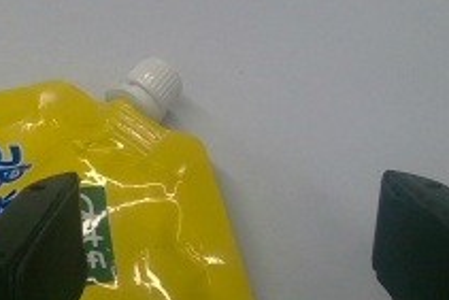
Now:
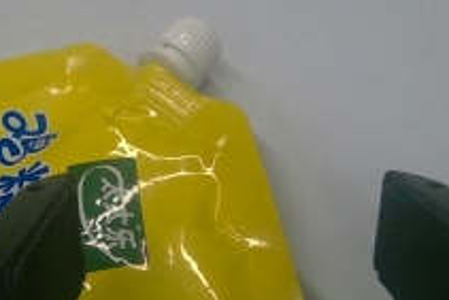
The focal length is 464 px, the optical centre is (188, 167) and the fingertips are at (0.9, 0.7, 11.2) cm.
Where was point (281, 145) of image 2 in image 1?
[237, 173]
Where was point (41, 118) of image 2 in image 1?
[15, 149]
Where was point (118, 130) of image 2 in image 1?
[88, 161]
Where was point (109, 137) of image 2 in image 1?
[80, 167]
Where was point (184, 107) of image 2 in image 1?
[148, 139]
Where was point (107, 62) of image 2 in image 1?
[78, 98]
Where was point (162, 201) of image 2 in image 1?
[129, 224]
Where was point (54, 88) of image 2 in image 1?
[27, 122]
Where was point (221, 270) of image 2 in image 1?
[183, 286]
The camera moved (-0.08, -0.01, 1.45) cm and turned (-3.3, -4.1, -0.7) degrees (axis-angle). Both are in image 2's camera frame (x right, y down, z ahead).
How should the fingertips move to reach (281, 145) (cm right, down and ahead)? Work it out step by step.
In image 1: (237, 173)
Lens distortion: small
With the camera's turn undone = (237, 173) rotated by (3.3, 4.1, 0.7) degrees = (271, 147)
Parallax in x = 271 - 281 = -10 px
Pixels from centre = 271 - 188 = 83 px
Depth = (focal length * move right - pixels from centre * move ahead) / parallax = (464 * (-0.08) - 83 * 1.45) / (-10) = (-37.12 - 120.35) / (-10) = -157.47 / (-10) = 15.7 cm
Right of the camera = (x - centre x) * depth / focal length = (281 - 188) * 15.7 / 464 = 3.1 cm
Down from the camera = (y - centre y) * depth / focal length = (145 - 167) * 15.7 / 464 = -0.7 cm
Offset = (right, down, depth) - fingertips = (3.1, -0.7, 15.7) - (0.9, 0.7, 11.2) = (2.2, -1.4, 4.5) cm
Would closing now pinch that exact spot? no
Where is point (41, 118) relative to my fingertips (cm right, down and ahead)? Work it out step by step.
In image 1: (15, 149)
Lens distortion: small
With the camera's turn undone = (15, 149) rotated by (3.3, 4.1, 0.7) degrees = (52, 121)
Parallax in x = 52 - 41 = 11 px
Pixels from centre = 52 - 188 = -136 px
Depth = (focal length * move right - pixels from centre * move ahead) / parallax = (464 * (-0.08) - (-136) * 1.45) / 11 = (-37.12 - (-197.2)) / 11 = 160.08 / 11 = 14.6 cm
Right of the camera = (x - centre x) * depth / focal length = (41 - 188) * 14.6 / 464 = -4.6 cm
Down from the camera = (y - centre y) * depth / focal length = (118 - 167) * 14.6 / 464 = -1.5 cm
Offset = (right, down, depth) - fingertips = (-4.6, -1.5, 14.6) - (0.9, 0.7, 11.2) = (-5.5, -2.2, 3.4) cm
Would closing now pinch that exact spot? no
